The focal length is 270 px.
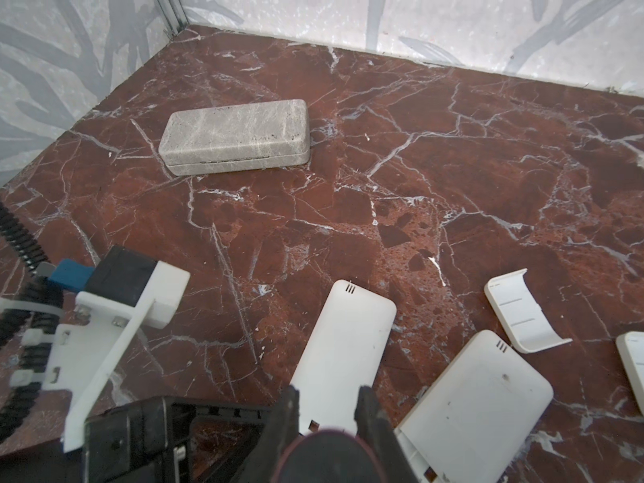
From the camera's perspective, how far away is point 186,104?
385 millimetres

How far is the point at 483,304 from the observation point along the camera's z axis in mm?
220

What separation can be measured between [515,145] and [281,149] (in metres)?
0.26

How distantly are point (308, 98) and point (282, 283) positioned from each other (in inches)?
9.74

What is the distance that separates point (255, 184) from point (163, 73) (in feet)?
0.93

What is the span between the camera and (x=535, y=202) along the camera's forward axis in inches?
10.22

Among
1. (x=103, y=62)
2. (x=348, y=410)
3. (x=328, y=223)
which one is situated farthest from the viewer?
(x=103, y=62)

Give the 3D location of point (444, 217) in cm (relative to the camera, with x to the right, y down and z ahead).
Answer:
(11.8, -2.1, 26.1)

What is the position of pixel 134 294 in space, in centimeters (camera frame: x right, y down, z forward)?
(-10.4, 2.8, 15.2)

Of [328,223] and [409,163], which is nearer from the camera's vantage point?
[328,223]

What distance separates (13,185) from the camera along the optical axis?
0.34m

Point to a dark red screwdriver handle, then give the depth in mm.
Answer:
[326, 458], 66 mm

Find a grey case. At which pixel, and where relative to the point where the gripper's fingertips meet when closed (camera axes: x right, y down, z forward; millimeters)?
(236, 136), offset (-91, -156, 196)

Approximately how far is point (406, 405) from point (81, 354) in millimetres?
200

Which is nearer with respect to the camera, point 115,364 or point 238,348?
point 115,364

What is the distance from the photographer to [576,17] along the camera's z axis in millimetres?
317

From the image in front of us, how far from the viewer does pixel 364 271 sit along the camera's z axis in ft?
0.80

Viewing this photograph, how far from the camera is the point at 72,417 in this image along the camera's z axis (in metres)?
0.12

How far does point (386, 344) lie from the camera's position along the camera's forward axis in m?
0.21
